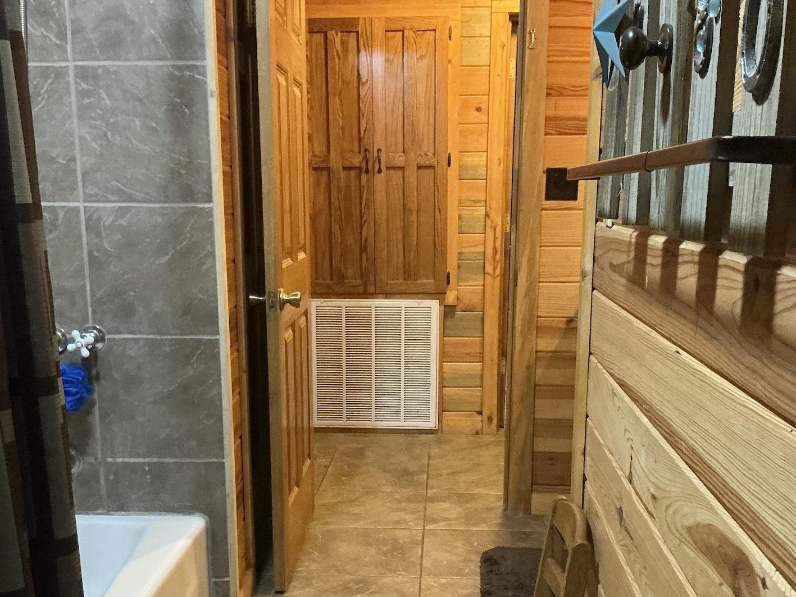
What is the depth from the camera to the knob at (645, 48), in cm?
102.9
